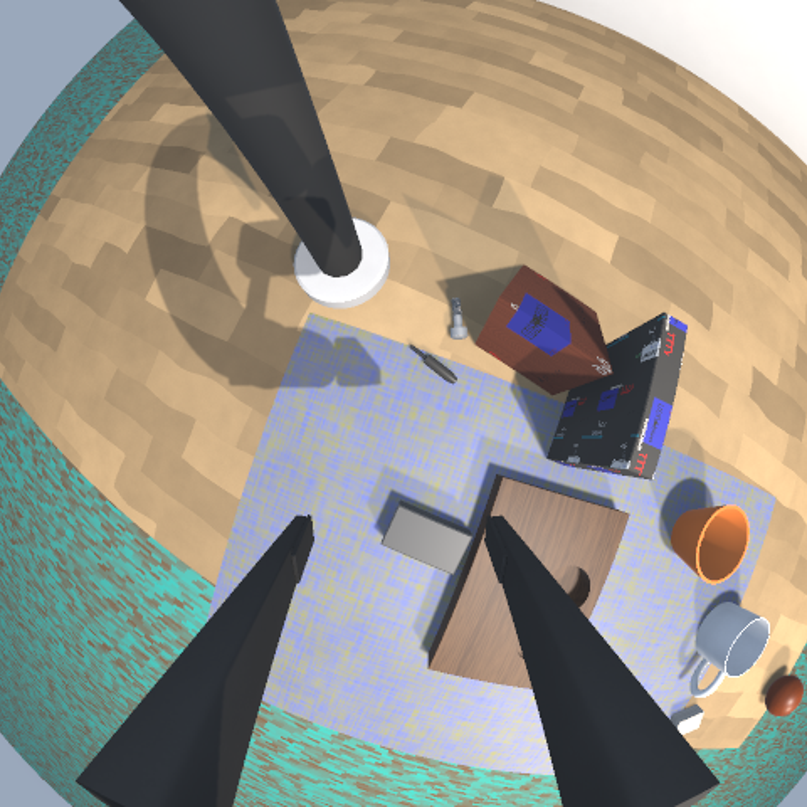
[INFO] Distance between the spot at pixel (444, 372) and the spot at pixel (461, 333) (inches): 1.4
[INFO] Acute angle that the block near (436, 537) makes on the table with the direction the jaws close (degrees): 24
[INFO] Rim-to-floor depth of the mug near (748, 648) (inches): 2.2
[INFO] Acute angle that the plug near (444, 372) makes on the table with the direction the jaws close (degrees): 40
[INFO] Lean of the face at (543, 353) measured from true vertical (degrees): 0
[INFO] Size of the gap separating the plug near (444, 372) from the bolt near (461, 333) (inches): 0.9
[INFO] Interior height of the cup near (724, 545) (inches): 2.2
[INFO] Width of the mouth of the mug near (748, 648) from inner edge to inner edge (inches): 2.8
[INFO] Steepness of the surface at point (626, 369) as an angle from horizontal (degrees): 90
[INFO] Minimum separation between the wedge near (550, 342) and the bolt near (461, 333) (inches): 0.3
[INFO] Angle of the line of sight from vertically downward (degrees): 6
